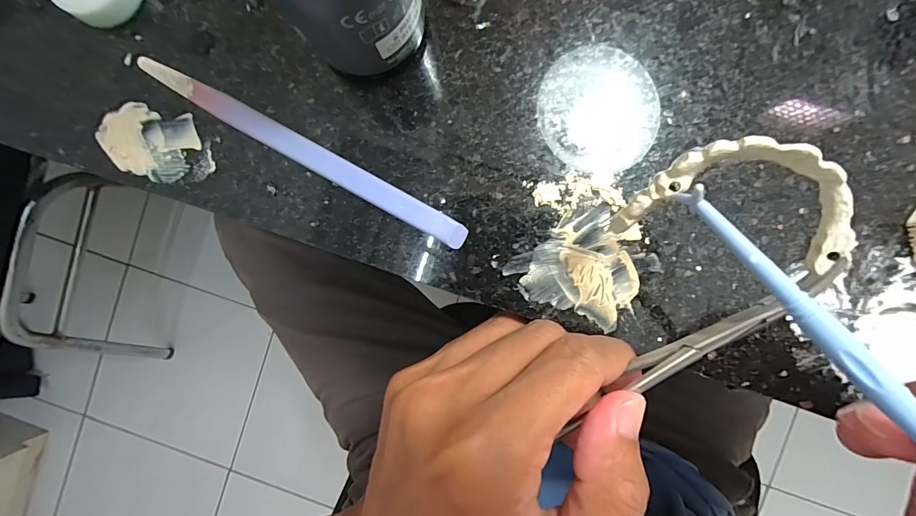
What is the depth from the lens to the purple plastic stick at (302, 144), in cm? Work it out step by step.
Edge pixels: (136, 59), (463, 239)
True span across the view: about 14.3 cm
Span in pixels = sqrt((463 - 136)^2 + (239 - 59)^2) = 373 px
Focal length: about 390 px
Distance = focal length * true span / span in pixels = 390 * 14.3 / 373 = 15.0 cm
